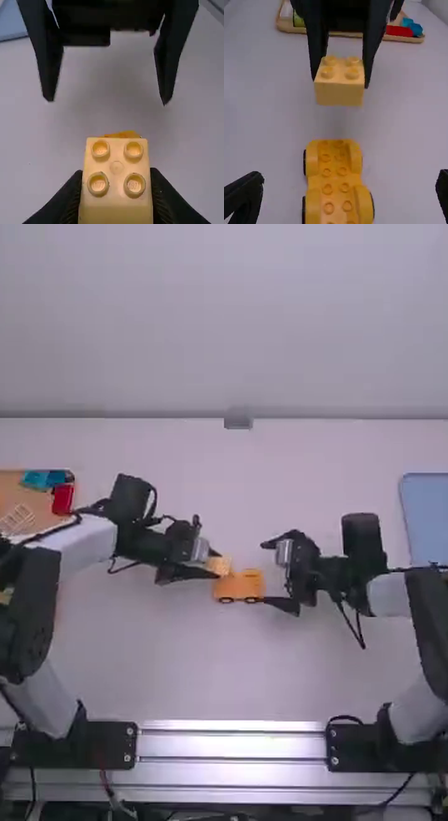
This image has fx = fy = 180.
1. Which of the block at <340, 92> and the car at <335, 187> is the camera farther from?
car
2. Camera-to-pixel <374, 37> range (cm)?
12.5
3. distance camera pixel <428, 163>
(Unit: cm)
21.7
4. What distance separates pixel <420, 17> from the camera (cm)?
60.5
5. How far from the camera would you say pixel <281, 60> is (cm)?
34.0
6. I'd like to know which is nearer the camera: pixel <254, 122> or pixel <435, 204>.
pixel <435, 204>
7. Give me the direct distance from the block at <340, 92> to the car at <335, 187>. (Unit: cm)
9.5
